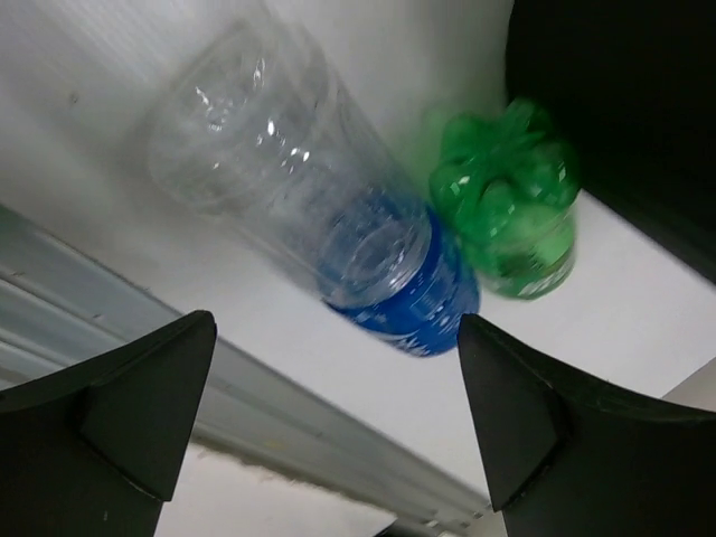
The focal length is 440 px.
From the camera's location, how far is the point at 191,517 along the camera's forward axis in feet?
1.065

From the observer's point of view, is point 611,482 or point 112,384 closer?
point 611,482

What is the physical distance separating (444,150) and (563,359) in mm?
354

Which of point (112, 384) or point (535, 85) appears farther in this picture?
point (535, 85)

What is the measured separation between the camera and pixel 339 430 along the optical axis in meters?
0.351

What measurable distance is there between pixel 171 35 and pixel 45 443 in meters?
0.129

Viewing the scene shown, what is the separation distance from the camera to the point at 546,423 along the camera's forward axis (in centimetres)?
8.1

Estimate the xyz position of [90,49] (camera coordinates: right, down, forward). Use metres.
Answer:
(-0.081, -0.070, 0.136)

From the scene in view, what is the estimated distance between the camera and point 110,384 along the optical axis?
0.287ft

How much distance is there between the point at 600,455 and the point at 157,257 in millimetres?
178

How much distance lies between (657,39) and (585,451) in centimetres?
13.5

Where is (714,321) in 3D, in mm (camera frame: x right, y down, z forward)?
(519, 70, 618)

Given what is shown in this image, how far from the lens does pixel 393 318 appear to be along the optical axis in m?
0.187

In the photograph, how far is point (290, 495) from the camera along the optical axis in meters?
0.372

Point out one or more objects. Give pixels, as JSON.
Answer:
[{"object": "blue-labelled bottle", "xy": [319, 218]}]

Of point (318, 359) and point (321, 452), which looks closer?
point (318, 359)

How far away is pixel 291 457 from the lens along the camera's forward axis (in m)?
0.346

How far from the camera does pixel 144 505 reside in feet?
0.335
